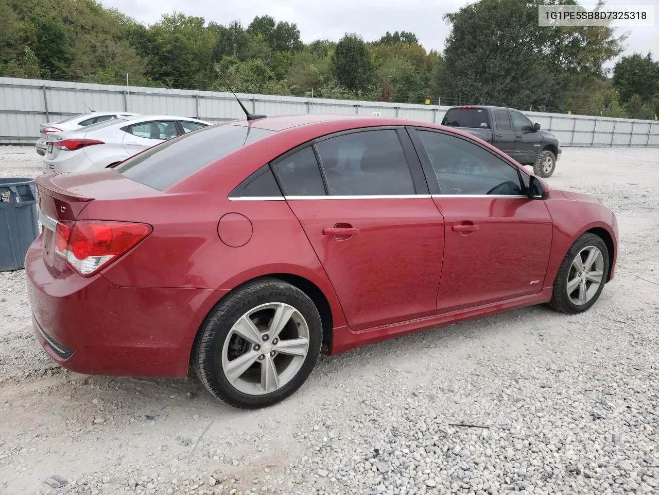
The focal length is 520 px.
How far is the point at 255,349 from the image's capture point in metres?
2.77

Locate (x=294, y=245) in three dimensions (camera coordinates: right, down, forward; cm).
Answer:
(-19, -1, 278)

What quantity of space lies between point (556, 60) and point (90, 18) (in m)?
47.0

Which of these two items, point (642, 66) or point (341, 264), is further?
point (642, 66)

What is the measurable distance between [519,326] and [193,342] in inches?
107

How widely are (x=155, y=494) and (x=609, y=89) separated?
230 feet

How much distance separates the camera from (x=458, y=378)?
3.34 meters

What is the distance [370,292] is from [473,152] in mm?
1377

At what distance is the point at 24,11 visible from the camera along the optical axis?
161 feet

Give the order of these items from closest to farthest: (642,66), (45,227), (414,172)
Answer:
(45,227) < (414,172) < (642,66)

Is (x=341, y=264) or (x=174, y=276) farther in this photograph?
(x=341, y=264)

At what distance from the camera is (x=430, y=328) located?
138 inches

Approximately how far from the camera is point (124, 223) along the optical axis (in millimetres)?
2414

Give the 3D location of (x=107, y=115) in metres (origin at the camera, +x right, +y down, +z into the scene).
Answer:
(-5.38, -3.19, 12.64)

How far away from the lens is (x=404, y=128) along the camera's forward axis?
3.41 meters

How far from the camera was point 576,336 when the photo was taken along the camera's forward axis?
4.00m

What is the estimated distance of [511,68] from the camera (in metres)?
46.4

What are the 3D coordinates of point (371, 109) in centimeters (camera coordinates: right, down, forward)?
(213, -702, 2647)

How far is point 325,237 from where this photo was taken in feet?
9.52

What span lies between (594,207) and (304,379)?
294 cm

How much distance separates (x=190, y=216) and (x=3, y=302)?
110 inches

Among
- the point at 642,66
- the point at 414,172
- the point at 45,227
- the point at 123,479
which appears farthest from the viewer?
the point at 642,66
